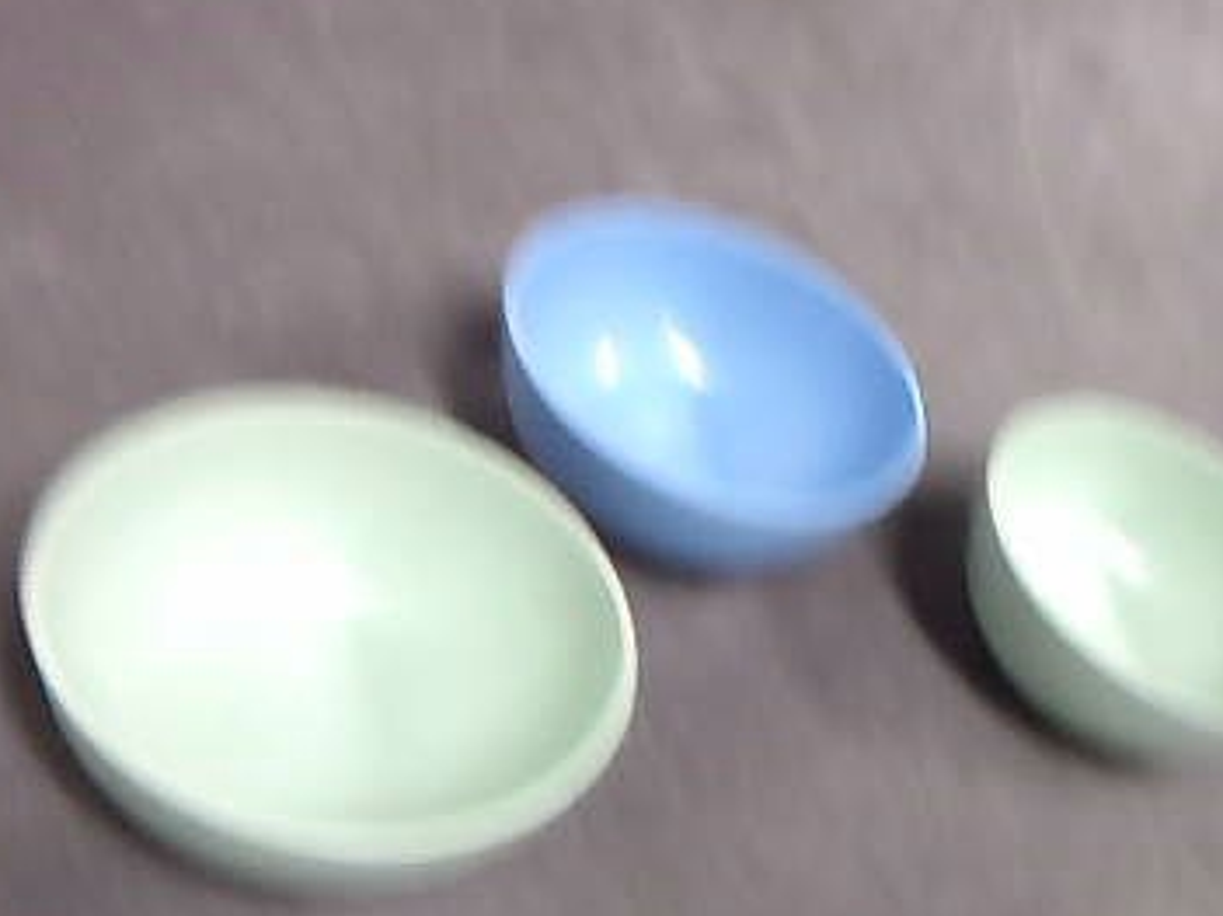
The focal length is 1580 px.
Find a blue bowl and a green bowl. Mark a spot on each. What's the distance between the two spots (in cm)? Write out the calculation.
Blue bowl: at (712, 377), depth ≈ 54.4 cm
Green bowl: at (329, 635), depth ≈ 41.9 cm
Difference in the image plane ≈ 13.1 cm
Depth difference = 54.4 − 41.9 = 12.5 cm
Distance = √(difference in the image plane² + depth difference²) = √(13.1² + 12.5²) = 18.1 cm
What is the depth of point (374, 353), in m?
0.508
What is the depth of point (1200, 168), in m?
0.849
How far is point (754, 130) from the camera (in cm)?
68.7
